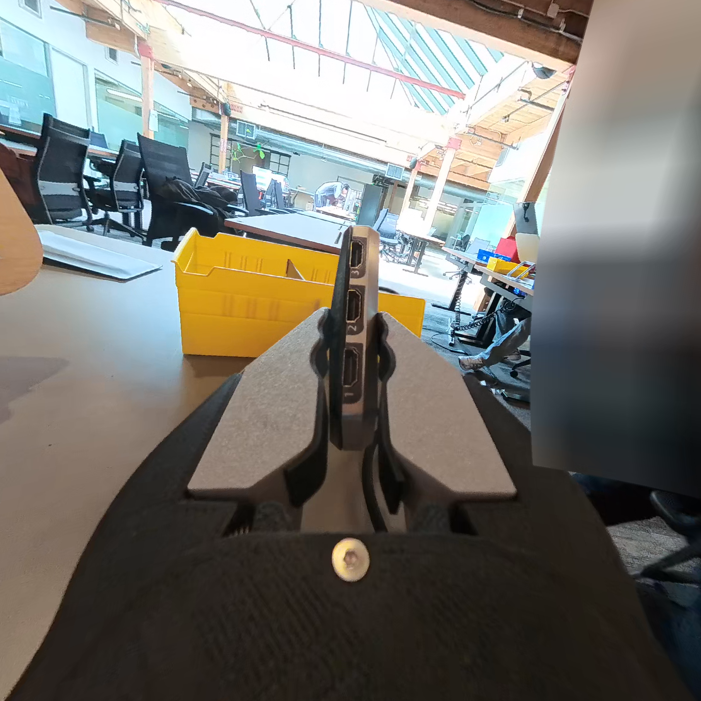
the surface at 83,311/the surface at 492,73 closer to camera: The surface at 83,311
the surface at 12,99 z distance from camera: 4.42 m
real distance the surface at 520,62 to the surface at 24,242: 5.91 m
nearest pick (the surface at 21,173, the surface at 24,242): The surface at 24,242
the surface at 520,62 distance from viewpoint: 4.02 m
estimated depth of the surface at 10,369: 0.26 m
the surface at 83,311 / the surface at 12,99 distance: 7.03 m
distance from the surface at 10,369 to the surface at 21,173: 2.62 m
